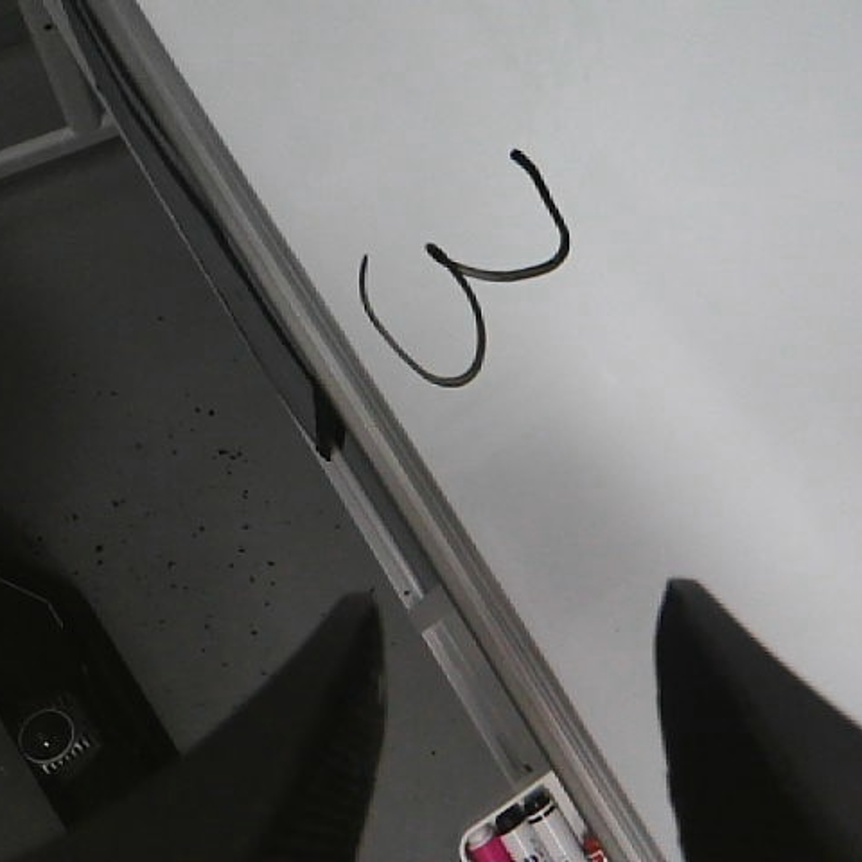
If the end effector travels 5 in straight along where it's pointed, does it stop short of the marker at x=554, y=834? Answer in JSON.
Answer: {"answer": true}
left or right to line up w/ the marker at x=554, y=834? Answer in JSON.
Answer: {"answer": "right"}
